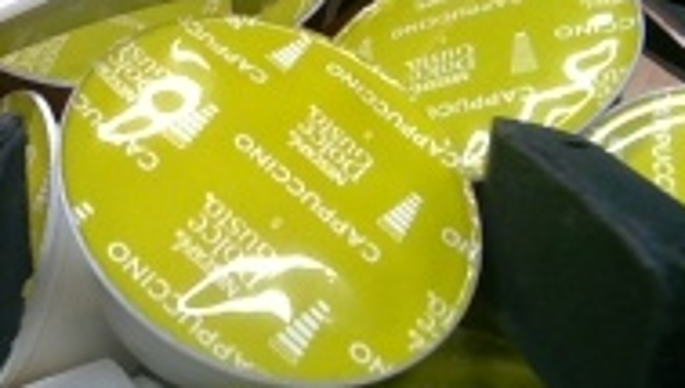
In the actual world, point (534, 27) is how far from the yellow capsule lids at (273, 197)? Answer in cm. Reply in plain English.

Looks like 5.4 centimetres.

What's the distance to the yellow capsule lids at (273, 197) from the camera position? Answer in cm. Reply in plain English.

I'd say 9.3 centimetres.

Of point (335, 273) and point (534, 27), which lies nearer to the camera? Reply in plain English.

Point (335, 273) is closer.

Depth reading at point (164, 157)? Answer in cm. Reply in plain English.

Roughly 9.2 centimetres.

For this image, determine the depth of point (657, 114). Answer in cm. Reply in plain English.

11.9 centimetres.

Estimate depth: point (128, 190). Answer in cm. Reply in plain English.

It's roughly 9.0 centimetres from the lens.

Estimate, in the real 3D scene, the distance from point (168, 339) to point (335, 273). Answer in cm. Reply in plain English.

Around 2.0 centimetres.

Give me the depth of point (636, 45). Answer in cm. Reply in plain English.

The depth is 11.5 centimetres.

